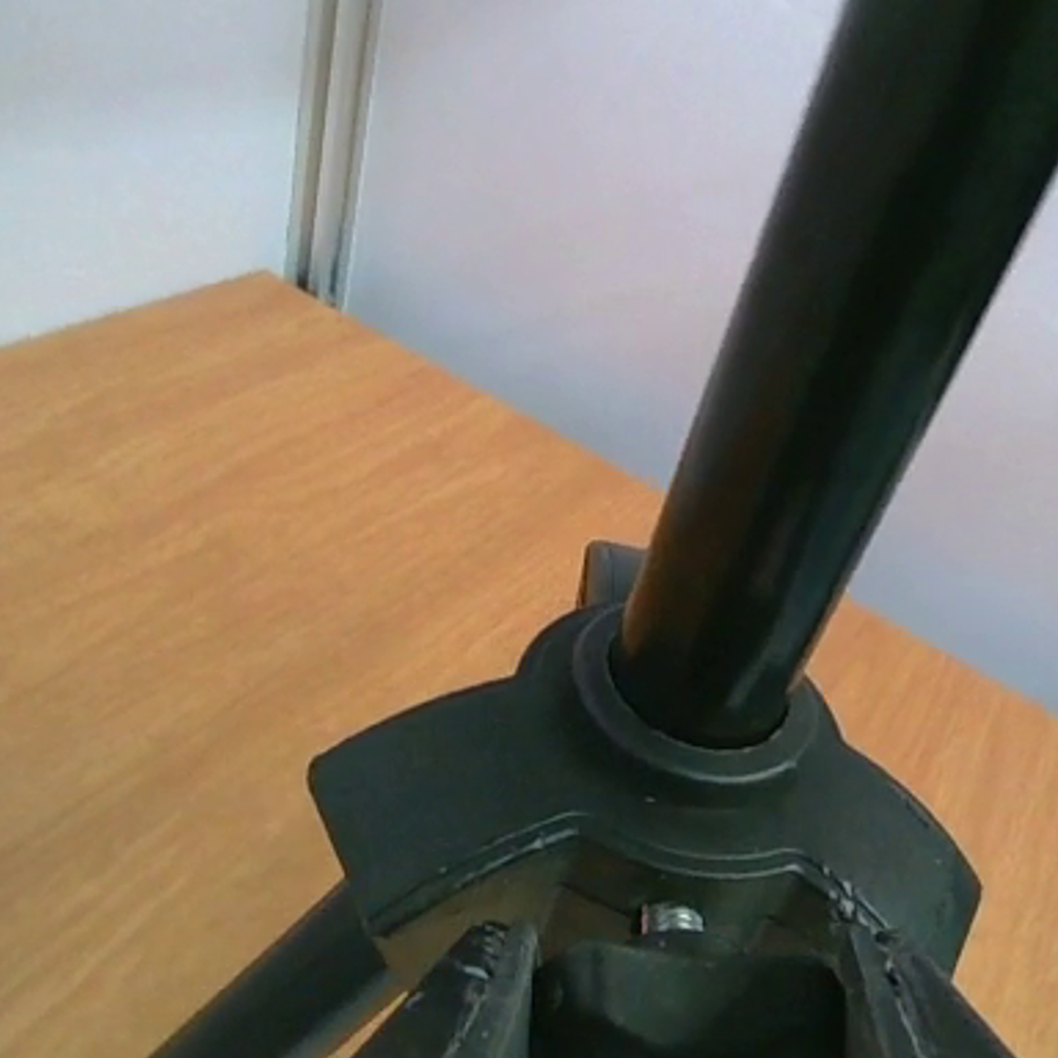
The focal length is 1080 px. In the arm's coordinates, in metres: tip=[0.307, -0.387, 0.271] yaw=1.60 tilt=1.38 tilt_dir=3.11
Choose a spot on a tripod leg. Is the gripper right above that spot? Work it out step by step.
Tripod leg: at (320, 979)
Spot straight below the gripper: (690, 988)
Error right in the image ≈ -0.032 m
Error up in the image ≈ 0.005 m
Image right, in the arm's axes = (cos(yaw), sin(yaw)) = (cos(1.60), sin(1.60)) = (-0.029, 1.000)
Image up, in the arm's axes = (-sin(yaw), cos(yaw)) = (-1.000, -0.029)
Move = error right * image right + error up * image up = -0.032 * (-0.029, 1.000) + 0.005 * (-1.000, -0.029) = (-0.004, -0.032) m
Goal = tip + move = (0.307, -0.387) + (-0.004, -0.032) = (0.303, -0.419) m
Length of the move = sqrt((-0.004)^2 + (-0.032)^2) = 0.032 m
Lined up (within 0.02 m)? 0.032 >= 0.02, so no
